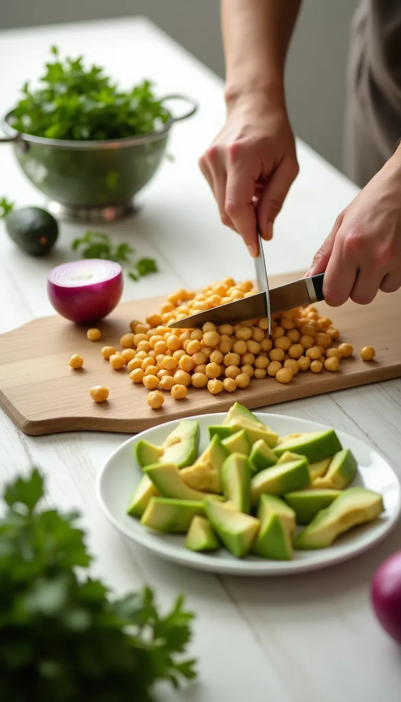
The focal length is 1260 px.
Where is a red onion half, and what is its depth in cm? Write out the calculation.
Position in the image: (85, 289)
Endpoints: (48, 297), (122, 281)
Span in pixels = √((122 - 48)² + (297 - 281)²) = 76 px
Physical span ≈ 7.7 cm
Depth = focal length × physical span / span in pixels = 1260 × 7.7 / 76 = 127.7 cm
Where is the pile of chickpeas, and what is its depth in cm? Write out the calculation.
Position in the image: (221, 347)
Endpoints: (71, 358), (370, 347)
Span in pixels = √((370 - 71)² + (358 - 347)²) = 299 px
Physical span ≈ 29.1 cm
Depth = focal length × physical span / span in pixels = 1260 × 29.1 / 299 = 122.6 cm
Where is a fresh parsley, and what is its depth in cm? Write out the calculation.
Position in the image: (85, 105)
Endpoints: (21, 100), (167, 112)
Span in pixels = √((167 - 21)² + (112 - 100)²) = 146 px
Physical span ≈ 17.4 cm
Depth = focal length × physical span / span in pixels = 1260 × 17.4 / 146 = 150.2 cm
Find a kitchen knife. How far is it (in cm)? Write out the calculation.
Position in the image: (258, 304)
Endpoints: (168, 325), (321, 287)
Span in pixels = √((321 - 168)² + (325 - 287)²) = 158 px
Physical span ≈ 15.4 cm
Depth = focal length × physical span / span in pixels = 1260 × 15.4 / 158 = 122.8 cm
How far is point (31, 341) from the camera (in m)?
1.27
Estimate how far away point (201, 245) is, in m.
1.50
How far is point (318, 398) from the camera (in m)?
1.19
